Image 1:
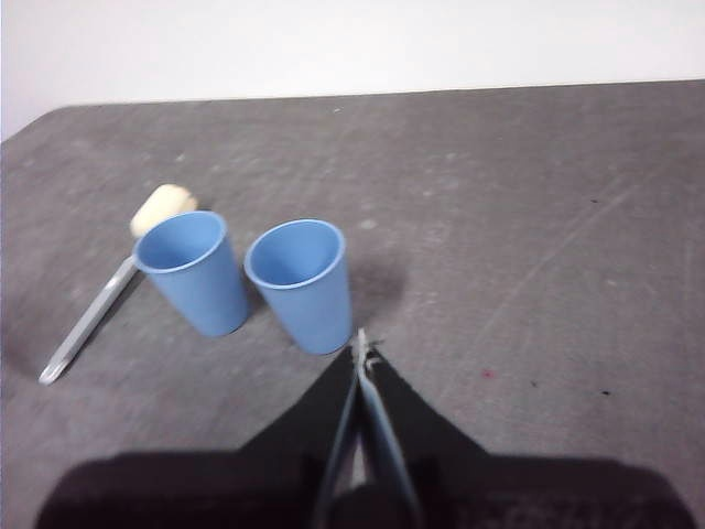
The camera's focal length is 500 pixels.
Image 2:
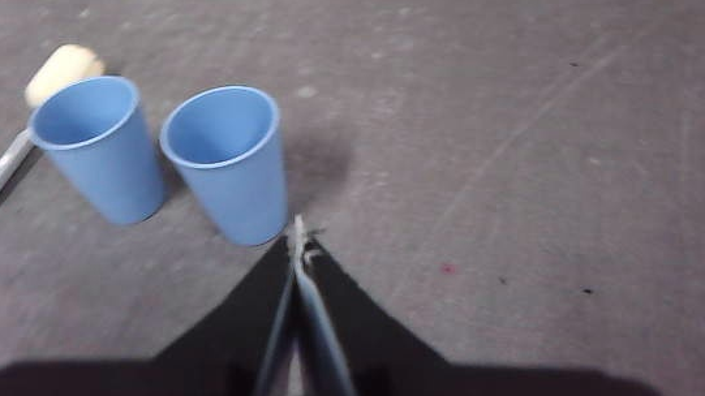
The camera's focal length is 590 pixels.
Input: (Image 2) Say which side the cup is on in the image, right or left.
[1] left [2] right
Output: [1] left
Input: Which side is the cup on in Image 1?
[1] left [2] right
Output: [1] left
